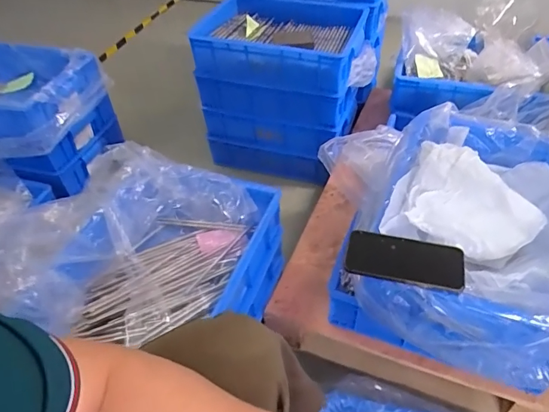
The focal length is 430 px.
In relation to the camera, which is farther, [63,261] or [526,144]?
[526,144]

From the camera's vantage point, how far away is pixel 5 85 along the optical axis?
4.452 ft

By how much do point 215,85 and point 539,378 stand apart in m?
0.96

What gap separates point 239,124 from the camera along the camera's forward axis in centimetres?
121.5

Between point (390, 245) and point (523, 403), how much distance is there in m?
0.40

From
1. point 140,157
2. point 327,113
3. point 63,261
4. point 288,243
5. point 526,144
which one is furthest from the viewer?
point 288,243

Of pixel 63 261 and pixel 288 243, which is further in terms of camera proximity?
pixel 288 243

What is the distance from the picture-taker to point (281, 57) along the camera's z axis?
3.306 ft

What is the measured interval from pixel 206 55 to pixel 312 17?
11.38 inches

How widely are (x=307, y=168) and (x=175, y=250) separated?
52.4 cm

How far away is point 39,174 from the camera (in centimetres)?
124.1

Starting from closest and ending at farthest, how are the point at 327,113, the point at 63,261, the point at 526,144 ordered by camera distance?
the point at 63,261, the point at 526,144, the point at 327,113

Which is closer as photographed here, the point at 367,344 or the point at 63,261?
the point at 63,261

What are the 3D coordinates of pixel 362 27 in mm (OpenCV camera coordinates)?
(224, -455, 1074)

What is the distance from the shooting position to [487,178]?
0.64m

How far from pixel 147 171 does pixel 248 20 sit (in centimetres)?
52.4

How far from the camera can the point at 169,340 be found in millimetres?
427

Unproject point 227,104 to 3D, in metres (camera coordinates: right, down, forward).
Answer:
(-0.128, -0.280, 1.183)

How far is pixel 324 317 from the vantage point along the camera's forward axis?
818 mm

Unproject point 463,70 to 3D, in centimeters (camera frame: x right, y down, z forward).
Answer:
(48.9, -35.2, 107.9)

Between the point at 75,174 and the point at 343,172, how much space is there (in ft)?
2.57

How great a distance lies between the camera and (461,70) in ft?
3.51

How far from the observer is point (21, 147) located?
46.06 inches
